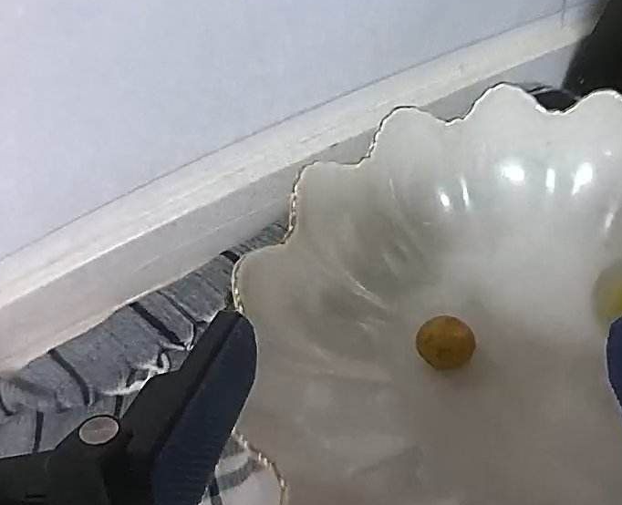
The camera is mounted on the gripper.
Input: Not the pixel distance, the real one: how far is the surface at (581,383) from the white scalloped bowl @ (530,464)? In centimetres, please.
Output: 5.0 centimeters
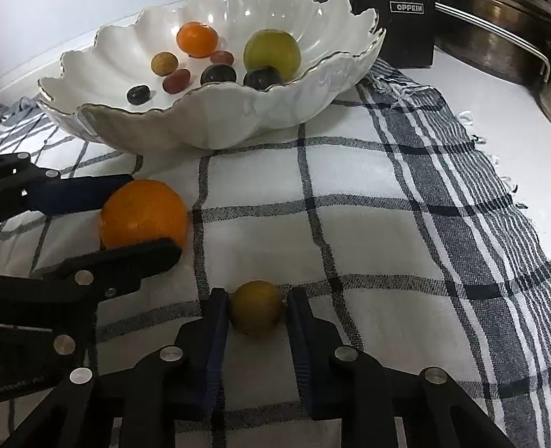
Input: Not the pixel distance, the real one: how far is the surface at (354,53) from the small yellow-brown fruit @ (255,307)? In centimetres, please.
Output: 19.2 centimeters
